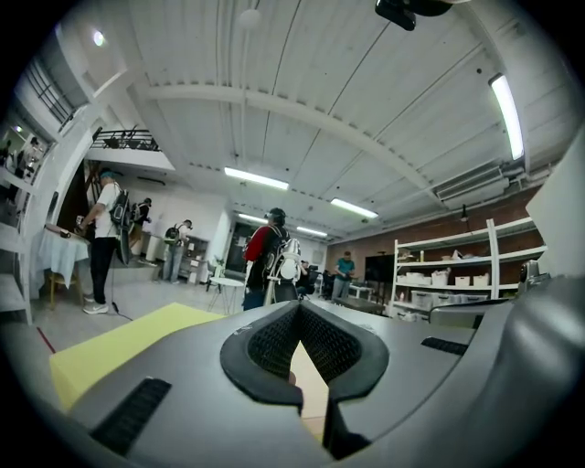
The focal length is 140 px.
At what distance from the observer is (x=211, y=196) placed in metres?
3.837

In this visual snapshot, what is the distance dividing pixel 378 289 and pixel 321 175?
317.3 cm

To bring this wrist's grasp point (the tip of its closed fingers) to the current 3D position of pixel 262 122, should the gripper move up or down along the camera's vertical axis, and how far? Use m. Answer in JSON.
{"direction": "up", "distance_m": 1.624}

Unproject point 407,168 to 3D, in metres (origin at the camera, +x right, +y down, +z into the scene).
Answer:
(1.750, -1.018, 1.719)

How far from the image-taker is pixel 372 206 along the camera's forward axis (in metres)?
3.304

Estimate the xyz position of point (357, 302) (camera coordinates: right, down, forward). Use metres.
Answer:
(0.971, 1.100, 1.947)

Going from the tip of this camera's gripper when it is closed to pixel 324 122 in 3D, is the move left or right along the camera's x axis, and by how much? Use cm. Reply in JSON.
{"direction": "right", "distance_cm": 31.6}

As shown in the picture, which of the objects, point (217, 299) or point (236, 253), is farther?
point (236, 253)

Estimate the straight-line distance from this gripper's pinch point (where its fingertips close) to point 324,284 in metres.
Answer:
5.121

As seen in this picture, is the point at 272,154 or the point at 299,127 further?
the point at 272,154

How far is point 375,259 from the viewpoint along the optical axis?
3489mm

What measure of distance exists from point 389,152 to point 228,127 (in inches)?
96.80

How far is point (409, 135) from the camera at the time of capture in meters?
1.311

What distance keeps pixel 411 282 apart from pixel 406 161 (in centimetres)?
219.8

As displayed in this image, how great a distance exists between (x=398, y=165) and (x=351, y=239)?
359.0 cm

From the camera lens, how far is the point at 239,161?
8.171 feet

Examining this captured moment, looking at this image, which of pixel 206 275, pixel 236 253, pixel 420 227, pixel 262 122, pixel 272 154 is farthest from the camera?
pixel 236 253

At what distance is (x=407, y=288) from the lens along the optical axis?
98.90 inches

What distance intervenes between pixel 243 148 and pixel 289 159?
81.2 cm

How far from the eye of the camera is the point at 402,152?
1594 millimetres

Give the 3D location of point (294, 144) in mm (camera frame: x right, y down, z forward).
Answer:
(-27, -1397, 1969)

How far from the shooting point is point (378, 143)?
159.8 cm

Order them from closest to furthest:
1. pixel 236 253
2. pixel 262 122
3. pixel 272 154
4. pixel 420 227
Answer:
1. pixel 262 122
2. pixel 272 154
3. pixel 420 227
4. pixel 236 253

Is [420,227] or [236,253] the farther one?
[236,253]

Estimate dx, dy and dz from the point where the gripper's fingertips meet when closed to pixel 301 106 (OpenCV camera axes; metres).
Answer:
(0.047, -1.553, 1.184)

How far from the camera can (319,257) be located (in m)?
5.342

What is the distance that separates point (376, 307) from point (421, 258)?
4.800 ft
